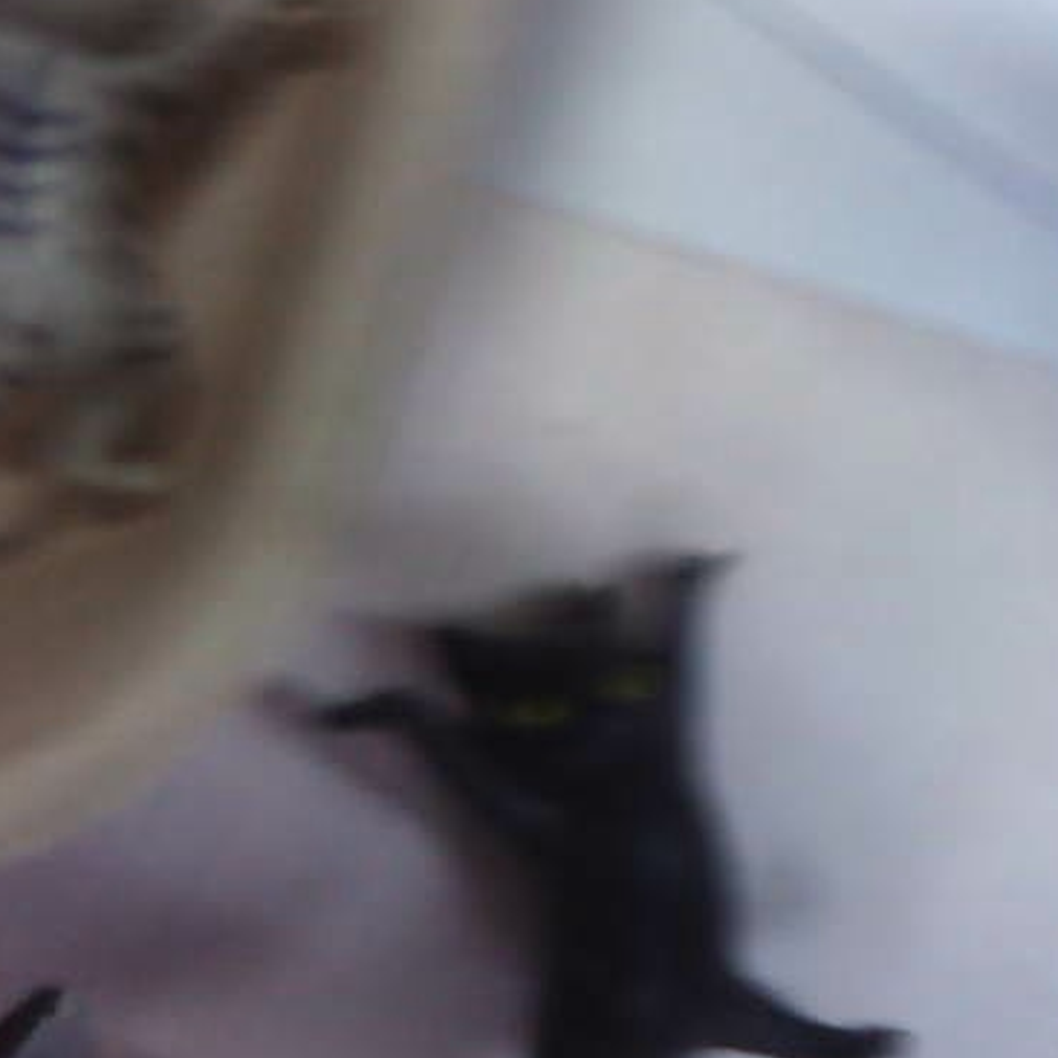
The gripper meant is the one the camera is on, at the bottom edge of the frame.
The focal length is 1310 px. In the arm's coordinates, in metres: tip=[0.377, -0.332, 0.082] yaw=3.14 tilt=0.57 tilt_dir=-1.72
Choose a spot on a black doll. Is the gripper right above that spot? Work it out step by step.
Black doll: pixel (594, 807)
Going straight down, the gripper lands at: (574, 895)
Offset right in the picture ≈ 0.002 m
Offset up in the picture ≈ 0.008 m
Picture right, in the arm's axes = (cos(yaw), sin(yaw)) = (cos(3.14), sin(3.14)) = (-1.000, 0.002)
Picture up, in the arm's axes = (-sin(yaw), cos(yaw)) = (-0.002, -1.000)
Move = offset right × picture right + offset up × picture up = 0.002 × (-1.000, 0.002) + 0.008 × (-0.002, -1.000) = (-0.002, -0.008) m
Goal = tip + move = (0.377, -0.332) + (-0.002, -0.008) = (0.375, -0.340) m
Length of the move = √((-0.002)² + (-0.008)²) = 0.008 m
Lined up (within 0.02 m)? 0.008 < 0.02, so yes
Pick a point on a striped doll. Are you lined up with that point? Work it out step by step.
Striped doll: pixel (27, 224)
Going straight down, the gripper lands at: (574, 895)
Offset right in the picture ≈ -0.049 m
Offset up in the picture ≈ 0.060 m
Picture right, in the arm's axes = (cos(yaw), sin(yaw)) = (cos(3.14), sin(3.14)) = (-1.000, 0.002)
Picture up, in the arm's axes = (-sin(yaw), cos(yaw)) = (-0.002, -1.000)
Move = offset right × picture right + offset up × picture up = -0.049 × (-1.000, 0.002) + 0.060 × (-0.002, -1.000) = (0.049, -0.060) m
Goal = tip + move = (0.377, -0.332) + (0.049, -0.060) = (0.426, -0.392) m
Length of the move = √(0.049² + (-0.060)²) = 0.077 m
Lined up (within 0.02 m)? 0.077 ≥ 0.02, so no
